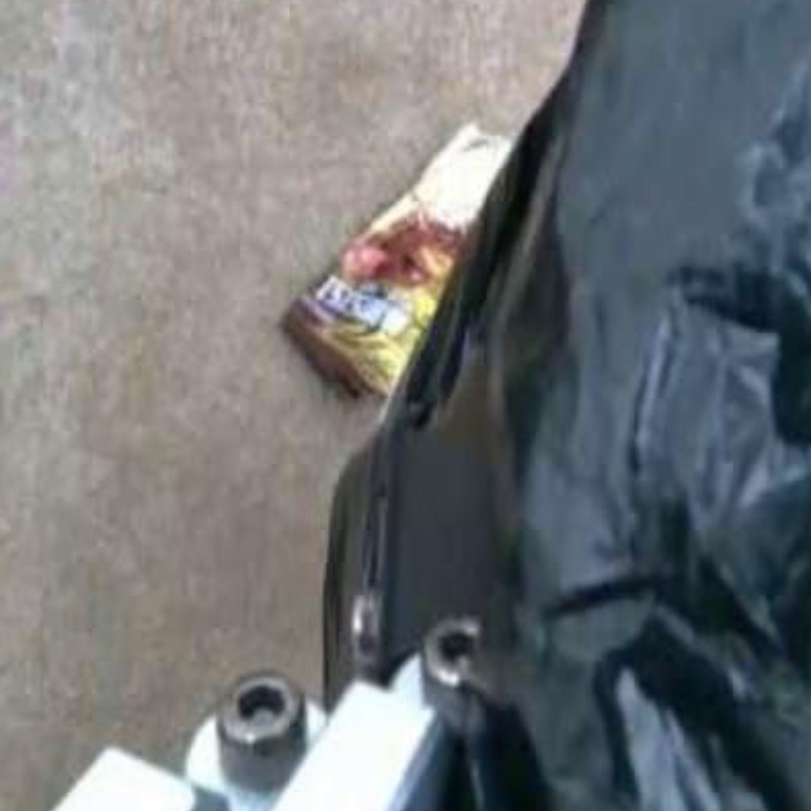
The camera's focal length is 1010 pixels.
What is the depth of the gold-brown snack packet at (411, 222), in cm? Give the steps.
Physical size ≈ 16.6 cm
Edges: (326, 376), (463, 128)
Apparent size = √((463 - 326)² + (376 - 128)²) = 283 px
Depth = focal length × physical size / apparent size = 1010 × 16.6 / 283 = 59.2 cm
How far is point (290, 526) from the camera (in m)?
0.55
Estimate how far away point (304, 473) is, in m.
0.56
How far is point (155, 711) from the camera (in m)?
0.49
